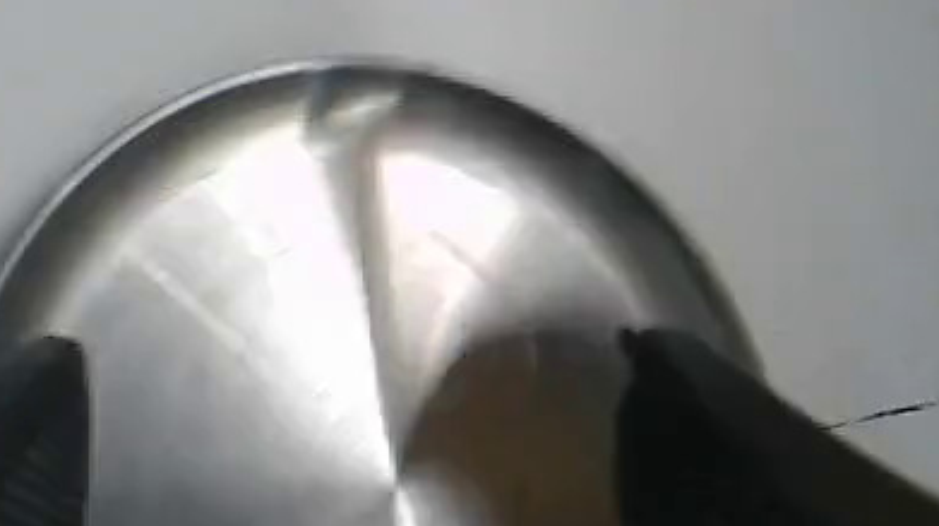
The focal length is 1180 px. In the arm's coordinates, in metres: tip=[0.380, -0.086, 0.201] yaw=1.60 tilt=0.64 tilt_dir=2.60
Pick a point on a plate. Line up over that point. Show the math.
Plate: pixel (306, 253)
Where the gripper would land: (49, 390)
Gap right in the picture ≈ 0.072 m
Gap up in the picture ≈ 0.039 m
Picture right, in the arm's axes = (cos(yaw), sin(yaw)) = (cos(1.60), sin(1.60)) = (-0.029, 1.000)
Picture up, in the arm's axes = (-sin(yaw), cos(yaw)) = (-1.000, -0.029)
Move = gap right × picture right + gap up × picture up = 0.072 × (-0.029, 1.000) + 0.039 × (-1.000, -0.029) = (-0.041, 0.071) m
Goal = tip + move = (0.380, -0.086) + (-0.041, 0.071) = (0.339, -0.015) m
Length of the move = √((-0.041)² + 0.071²) = 0.082 m
Lined up to begin with (within 0.02 m)? 0.082 ≥ 0.02, so no
